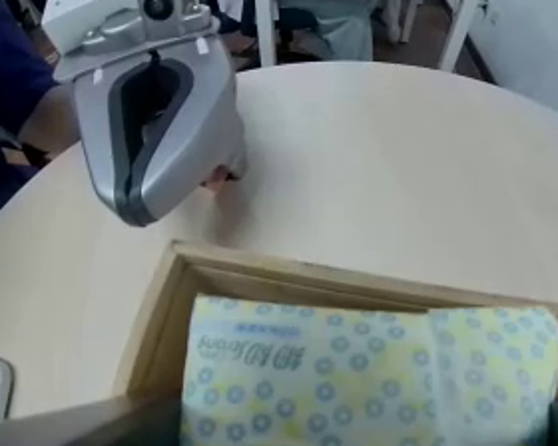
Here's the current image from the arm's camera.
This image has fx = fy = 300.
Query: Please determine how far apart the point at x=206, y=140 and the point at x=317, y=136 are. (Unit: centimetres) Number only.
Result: 13.9
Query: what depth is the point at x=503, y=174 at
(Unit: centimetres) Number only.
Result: 22.2
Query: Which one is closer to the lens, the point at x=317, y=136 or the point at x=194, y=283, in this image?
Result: point at x=194, y=283
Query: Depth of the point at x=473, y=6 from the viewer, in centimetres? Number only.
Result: 73.3
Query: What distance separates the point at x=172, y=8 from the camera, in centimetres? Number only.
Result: 15.8
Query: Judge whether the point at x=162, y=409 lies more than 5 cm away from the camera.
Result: Yep.
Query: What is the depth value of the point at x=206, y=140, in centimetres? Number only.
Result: 14.8
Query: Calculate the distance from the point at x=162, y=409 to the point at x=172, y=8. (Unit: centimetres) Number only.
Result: 19.2
